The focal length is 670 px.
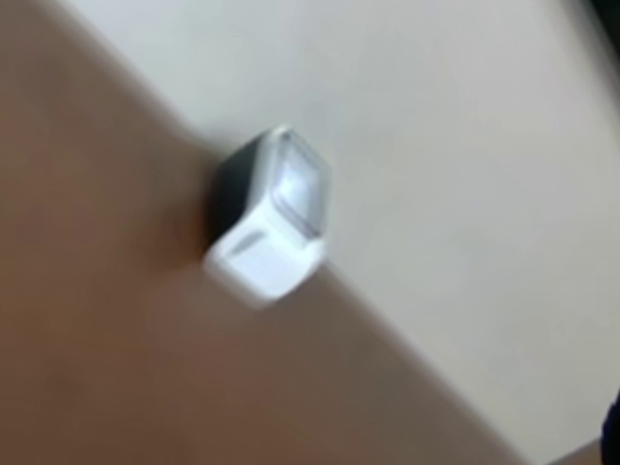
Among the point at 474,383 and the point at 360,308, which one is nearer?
the point at 360,308

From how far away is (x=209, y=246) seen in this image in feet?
1.76

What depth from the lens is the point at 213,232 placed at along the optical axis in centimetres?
54.3

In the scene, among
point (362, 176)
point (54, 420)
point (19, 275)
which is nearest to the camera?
point (54, 420)

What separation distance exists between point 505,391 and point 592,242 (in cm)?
27.5

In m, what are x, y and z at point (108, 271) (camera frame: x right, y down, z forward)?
(-0.125, 0.024, 0.414)

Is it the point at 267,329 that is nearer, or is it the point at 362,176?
the point at 267,329

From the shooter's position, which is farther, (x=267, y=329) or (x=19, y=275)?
(x=267, y=329)

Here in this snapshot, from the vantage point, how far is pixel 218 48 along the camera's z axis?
1.972 feet

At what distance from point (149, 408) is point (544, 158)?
1.719 ft

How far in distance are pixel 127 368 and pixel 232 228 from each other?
0.17 m

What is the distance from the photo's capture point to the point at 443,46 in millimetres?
632

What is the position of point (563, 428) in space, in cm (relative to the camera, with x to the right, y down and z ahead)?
(38.4, 29.7, 106.1)

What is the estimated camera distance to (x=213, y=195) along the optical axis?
0.59 meters

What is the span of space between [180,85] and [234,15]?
0.09 m

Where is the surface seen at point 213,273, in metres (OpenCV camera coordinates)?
(-0.077, 0.032, 0.537)

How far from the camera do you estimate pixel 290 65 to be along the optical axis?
62.2 centimetres

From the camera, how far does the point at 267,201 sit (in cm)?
52.8

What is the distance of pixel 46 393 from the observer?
1.049 feet

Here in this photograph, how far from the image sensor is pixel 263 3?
58.0 centimetres

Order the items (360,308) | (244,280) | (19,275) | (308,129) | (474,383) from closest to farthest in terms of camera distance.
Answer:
(19,275) → (244,280) → (308,129) → (360,308) → (474,383)

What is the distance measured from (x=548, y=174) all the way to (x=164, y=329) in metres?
0.49

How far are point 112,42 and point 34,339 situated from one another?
33.9 centimetres
